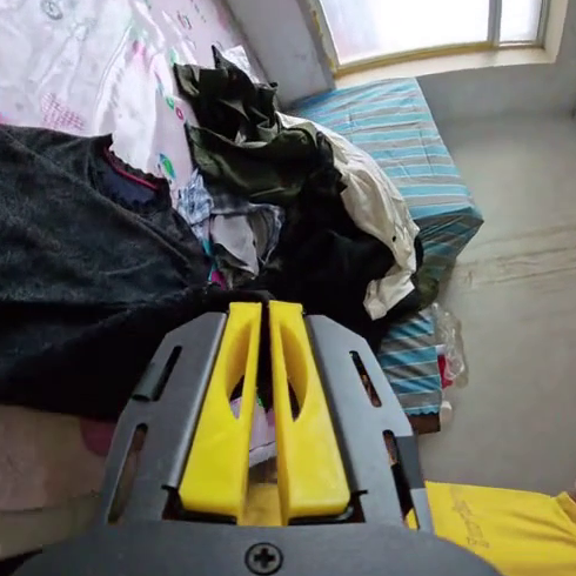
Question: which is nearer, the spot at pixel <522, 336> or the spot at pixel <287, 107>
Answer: The spot at pixel <522, 336>

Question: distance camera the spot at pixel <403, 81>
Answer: ~5.6 feet

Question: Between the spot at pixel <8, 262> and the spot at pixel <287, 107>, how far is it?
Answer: ~7.0 feet

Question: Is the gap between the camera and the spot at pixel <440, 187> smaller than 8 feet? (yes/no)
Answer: Yes

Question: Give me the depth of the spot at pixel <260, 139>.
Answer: ~2.7 feet

